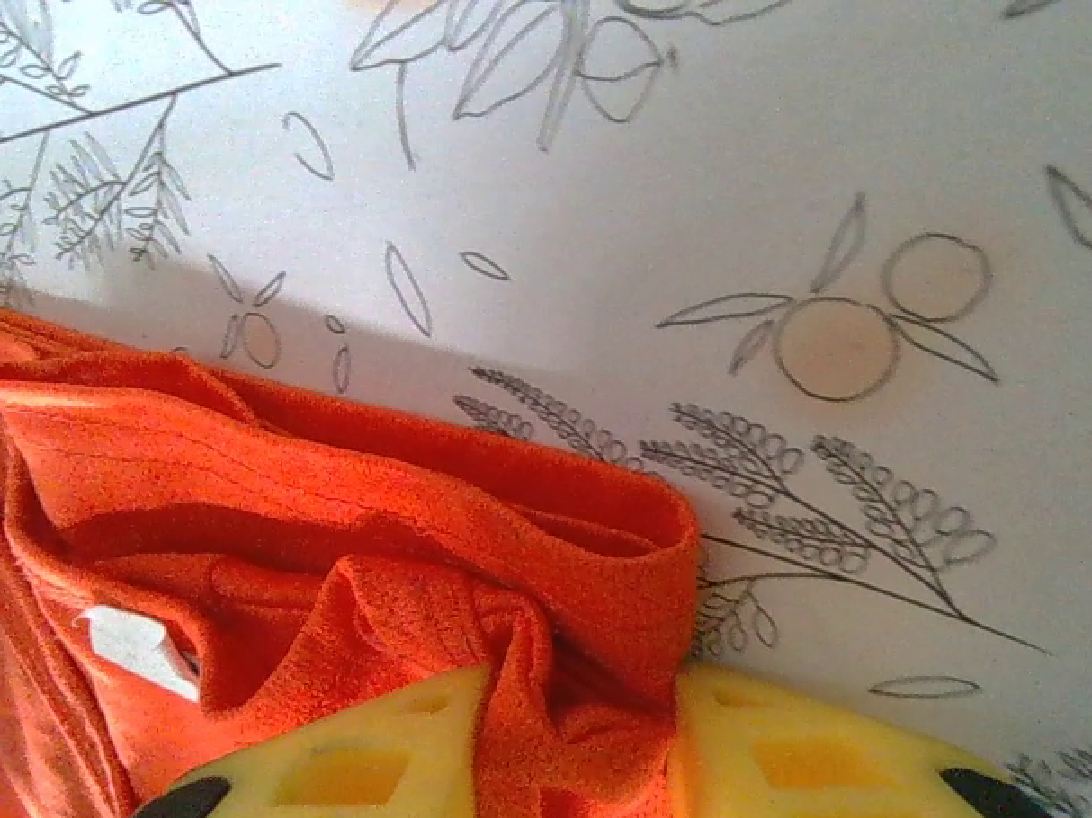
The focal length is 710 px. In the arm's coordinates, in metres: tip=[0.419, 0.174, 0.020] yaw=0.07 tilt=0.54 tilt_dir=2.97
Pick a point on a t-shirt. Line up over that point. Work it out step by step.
T-shirt: pixel (585, 720)
Going straight down, the gripper lands at: (580, 698)
Error right in the picture ≈ 0.004 m
Error up in the picture ≈ 0.005 m (measured in the arm's xy plane; from this camera angle, the point appears below the landing spot)
Picture right, in the arm's axes = (cos(yaw), sin(yaw)) = (cos(0.07), sin(0.07)) = (0.998, 0.070)
Picture up, in the arm's axes = (-sin(yaw), cos(yaw)) = (-0.070, 0.998)
Move = error right · picture right + error up · picture up = 0.004 · (0.998, 0.070) + 0.005 · (-0.070, 0.998) = (0.004, 0.005) m
Target = tip + move = (0.419, 0.174) + (0.004, 0.005) = (0.423, 0.179) m
Length of the move = √(0.004² + 0.005²) = 0.006 m
Lined up already (within 0.02 m)? 0.006 < 0.02, so yes
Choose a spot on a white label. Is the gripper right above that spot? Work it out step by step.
White label: pixel (144, 648)
Going straight down, the gripper lands at: (580, 698)
Error right in the picture ≈ -0.069 m
Error up in the picture ≈ -0.003 m
Picture right, in the arm's axes = (cos(yaw), sin(yaw)) = (cos(0.07), sin(0.07)) = (0.998, 0.070)
Picture up, in the arm's axes = (-sin(yaw), cos(yaw)) = (-0.070, 0.998)
Move = error right · picture right + error up · picture up = -0.069 · (0.998, 0.070) + (-0.003) · (-0.070, 0.998) = (-0.069, -0.008) m
Target = tip + move = (0.419, 0.174) + (-0.069, -0.008) = (0.350, 0.166) m
Length of the move = √((-0.069)² + (-0.008)²) = 0.069 m
Lined up (within 0.02 m)? 0.069 ≥ 0.02, so no
